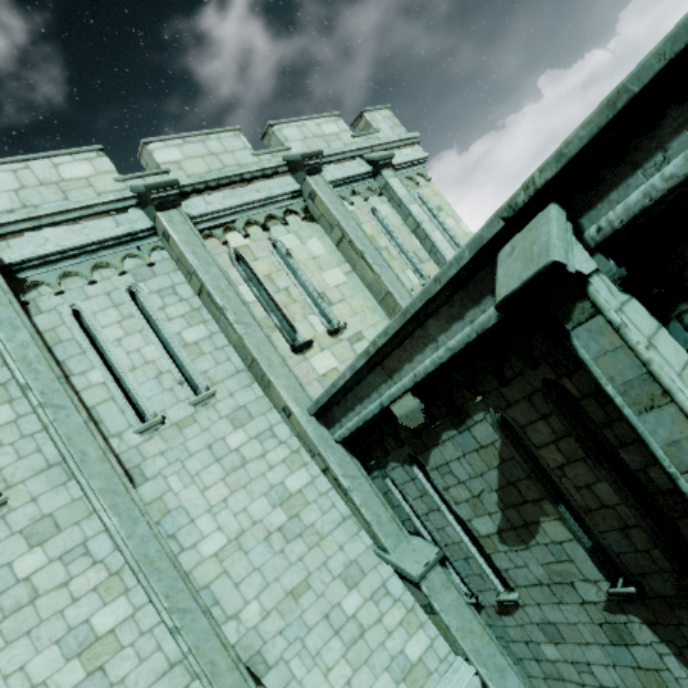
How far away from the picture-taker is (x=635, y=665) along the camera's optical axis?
5.83m

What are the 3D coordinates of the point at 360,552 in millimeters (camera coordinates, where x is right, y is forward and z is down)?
(302, 8206, 3534)

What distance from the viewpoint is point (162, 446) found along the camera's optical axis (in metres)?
8.01

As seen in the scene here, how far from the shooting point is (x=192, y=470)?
26.2ft

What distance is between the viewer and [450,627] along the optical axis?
758 cm

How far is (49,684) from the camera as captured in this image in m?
6.10

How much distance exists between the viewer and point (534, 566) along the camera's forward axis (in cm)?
653

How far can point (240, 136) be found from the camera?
11687mm

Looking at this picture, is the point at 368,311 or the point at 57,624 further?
the point at 368,311

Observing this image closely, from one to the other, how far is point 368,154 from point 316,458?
27.8 ft

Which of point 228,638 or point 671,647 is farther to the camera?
point 228,638

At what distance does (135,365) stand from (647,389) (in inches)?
297

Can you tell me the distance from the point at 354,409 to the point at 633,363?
14.9 feet

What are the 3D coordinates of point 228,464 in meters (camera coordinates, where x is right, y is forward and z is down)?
(-1.90, 8.21, 2.00)

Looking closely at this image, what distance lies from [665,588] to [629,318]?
333 centimetres

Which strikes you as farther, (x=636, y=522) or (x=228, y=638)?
(x=228, y=638)

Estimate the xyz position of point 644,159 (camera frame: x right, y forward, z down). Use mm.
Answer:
(2273, 3573, -1394)

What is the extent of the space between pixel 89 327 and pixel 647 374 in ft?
27.2

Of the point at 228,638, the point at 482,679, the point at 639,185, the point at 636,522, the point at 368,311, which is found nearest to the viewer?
the point at 639,185

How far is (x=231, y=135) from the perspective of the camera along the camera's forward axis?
11.6 metres

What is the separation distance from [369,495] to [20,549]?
5040 millimetres

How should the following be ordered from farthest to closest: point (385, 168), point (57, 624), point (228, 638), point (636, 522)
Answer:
point (385, 168) > point (228, 638) > point (57, 624) > point (636, 522)

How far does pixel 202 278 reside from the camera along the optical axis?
29.8 ft
